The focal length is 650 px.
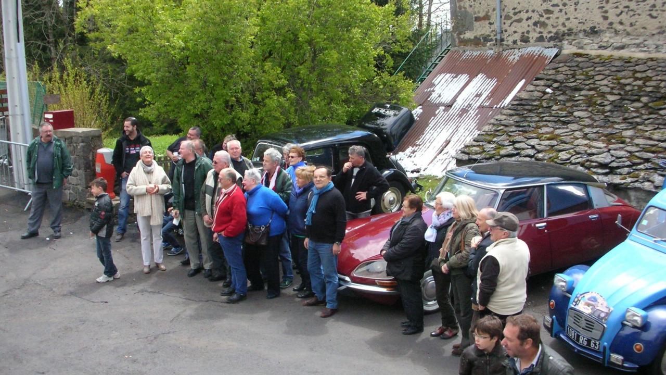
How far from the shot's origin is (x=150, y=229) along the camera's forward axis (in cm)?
908

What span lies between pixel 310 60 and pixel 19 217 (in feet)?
20.2

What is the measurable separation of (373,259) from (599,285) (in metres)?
2.45

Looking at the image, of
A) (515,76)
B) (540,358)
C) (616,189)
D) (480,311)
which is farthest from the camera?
(515,76)

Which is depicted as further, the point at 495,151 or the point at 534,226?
the point at 495,151

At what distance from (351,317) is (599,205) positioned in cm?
364

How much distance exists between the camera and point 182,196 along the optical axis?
880 centimetres

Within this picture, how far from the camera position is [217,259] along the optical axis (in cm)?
879

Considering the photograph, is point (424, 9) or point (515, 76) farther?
point (424, 9)

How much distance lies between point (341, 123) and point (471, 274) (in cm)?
833

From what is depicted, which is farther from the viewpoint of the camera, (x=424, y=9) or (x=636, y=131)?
(x=424, y=9)

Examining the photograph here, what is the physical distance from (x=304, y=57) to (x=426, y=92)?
4.37 metres

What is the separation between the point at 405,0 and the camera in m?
15.1

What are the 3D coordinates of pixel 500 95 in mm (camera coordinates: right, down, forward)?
(3887, -2139, 14953)

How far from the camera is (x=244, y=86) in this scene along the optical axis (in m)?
12.4

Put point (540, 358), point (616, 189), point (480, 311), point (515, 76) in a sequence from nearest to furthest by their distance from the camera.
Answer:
point (540, 358) < point (480, 311) < point (616, 189) < point (515, 76)

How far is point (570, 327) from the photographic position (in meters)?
6.21

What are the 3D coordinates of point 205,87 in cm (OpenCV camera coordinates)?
(-242, -190, 1223)

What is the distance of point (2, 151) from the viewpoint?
41.7 ft

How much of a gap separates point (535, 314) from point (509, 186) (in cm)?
155

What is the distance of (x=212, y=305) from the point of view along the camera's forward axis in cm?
793

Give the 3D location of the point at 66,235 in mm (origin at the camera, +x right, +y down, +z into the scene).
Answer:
(-4320, 773, 10477)

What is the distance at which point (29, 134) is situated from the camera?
40.5 ft
